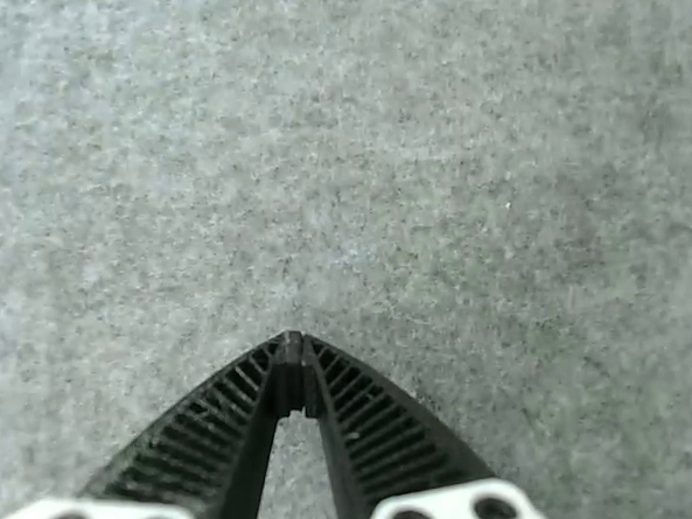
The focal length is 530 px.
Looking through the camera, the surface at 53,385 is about 14.0 centimeters away.
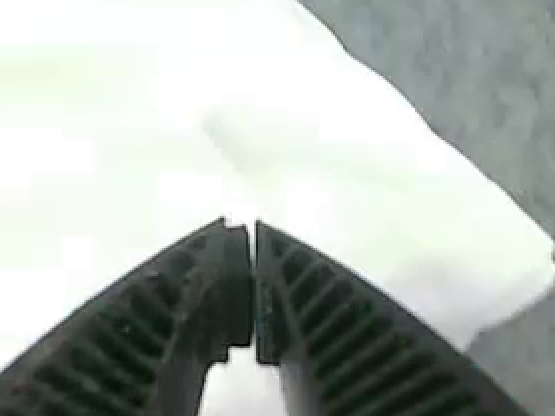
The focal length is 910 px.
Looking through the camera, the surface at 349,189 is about 21.5 centimeters away.
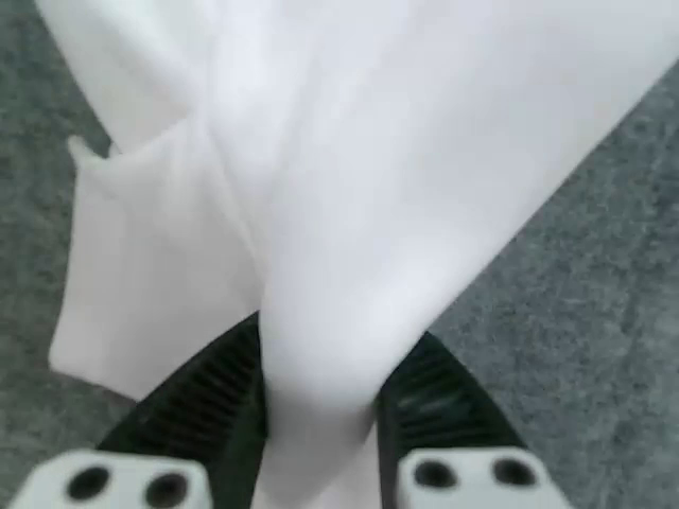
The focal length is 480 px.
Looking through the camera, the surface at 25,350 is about 15.9 centimeters away.
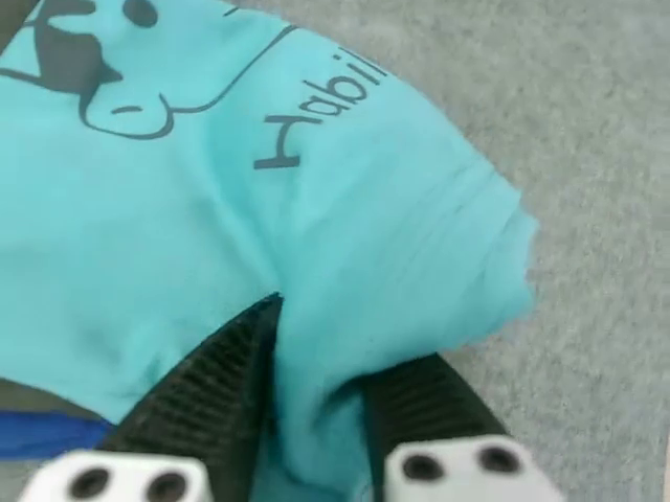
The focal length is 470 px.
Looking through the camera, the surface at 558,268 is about 29.3 centimeters away.
